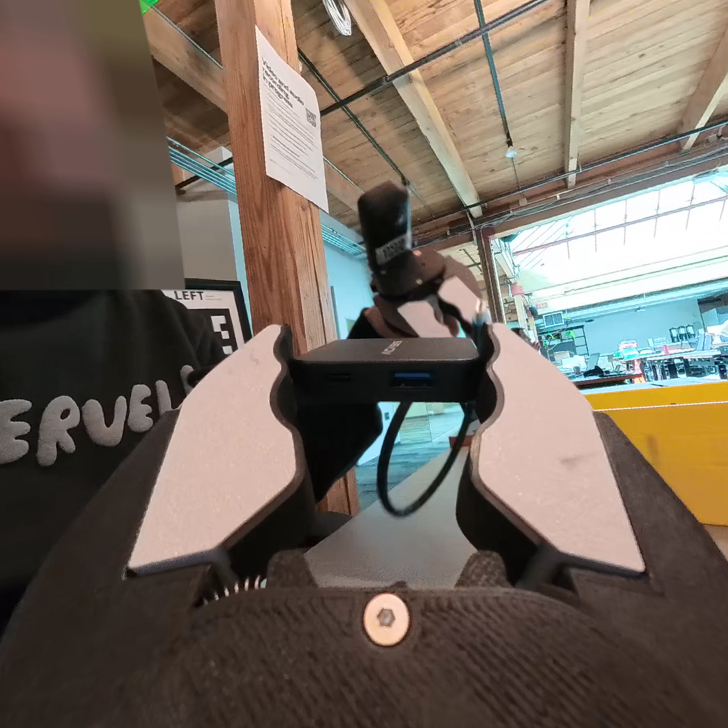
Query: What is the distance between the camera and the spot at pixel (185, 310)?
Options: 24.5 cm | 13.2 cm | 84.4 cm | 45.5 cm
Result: 45.5 cm
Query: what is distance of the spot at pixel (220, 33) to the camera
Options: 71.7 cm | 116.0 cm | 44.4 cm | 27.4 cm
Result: 116.0 cm
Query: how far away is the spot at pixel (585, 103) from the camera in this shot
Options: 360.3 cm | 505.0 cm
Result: 360.3 cm
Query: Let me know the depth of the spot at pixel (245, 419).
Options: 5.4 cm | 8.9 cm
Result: 8.9 cm
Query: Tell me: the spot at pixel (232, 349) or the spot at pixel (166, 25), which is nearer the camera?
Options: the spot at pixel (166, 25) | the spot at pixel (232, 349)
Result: the spot at pixel (232, 349)
